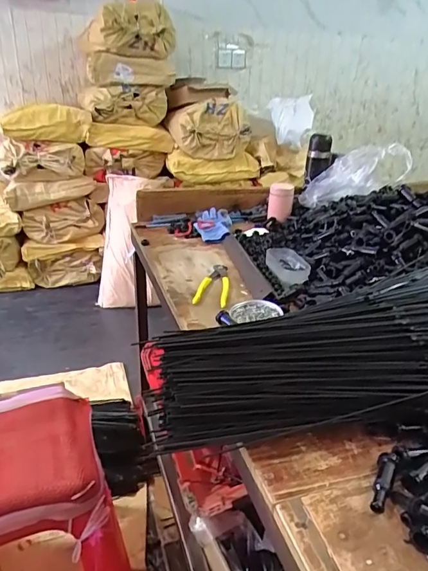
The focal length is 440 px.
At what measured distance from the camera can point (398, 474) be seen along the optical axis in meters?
0.466

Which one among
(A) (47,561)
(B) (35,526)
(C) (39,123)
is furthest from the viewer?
(C) (39,123)

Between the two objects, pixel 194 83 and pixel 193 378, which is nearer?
pixel 193 378

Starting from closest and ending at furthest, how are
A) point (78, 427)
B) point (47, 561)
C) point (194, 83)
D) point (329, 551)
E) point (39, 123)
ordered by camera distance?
point (329, 551)
point (78, 427)
point (47, 561)
point (39, 123)
point (194, 83)

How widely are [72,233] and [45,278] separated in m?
0.285

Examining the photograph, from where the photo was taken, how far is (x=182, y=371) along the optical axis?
0.511m

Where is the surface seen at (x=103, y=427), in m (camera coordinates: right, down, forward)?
(-0.333, 0.428, 1.331)

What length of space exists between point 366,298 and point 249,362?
210mm

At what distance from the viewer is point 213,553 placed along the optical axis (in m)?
0.932

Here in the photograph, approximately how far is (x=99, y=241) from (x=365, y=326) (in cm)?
192.3

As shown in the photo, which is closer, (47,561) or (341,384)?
(341,384)

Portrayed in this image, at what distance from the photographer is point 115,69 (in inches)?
78.12

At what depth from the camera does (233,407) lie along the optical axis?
49.9 centimetres

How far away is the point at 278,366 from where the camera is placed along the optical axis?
523 millimetres

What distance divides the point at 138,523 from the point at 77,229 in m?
1.502

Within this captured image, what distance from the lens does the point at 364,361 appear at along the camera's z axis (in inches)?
21.10

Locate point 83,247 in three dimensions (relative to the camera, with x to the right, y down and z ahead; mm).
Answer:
(-679, -199, 2299)

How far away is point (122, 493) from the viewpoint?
1.258 meters

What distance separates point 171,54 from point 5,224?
1.209 metres

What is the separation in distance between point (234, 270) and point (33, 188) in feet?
5.207

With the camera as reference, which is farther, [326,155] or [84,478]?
[326,155]

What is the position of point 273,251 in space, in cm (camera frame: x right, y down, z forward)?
(13.1, -7.6, 97.7)

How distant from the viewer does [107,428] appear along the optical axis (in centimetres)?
133.4
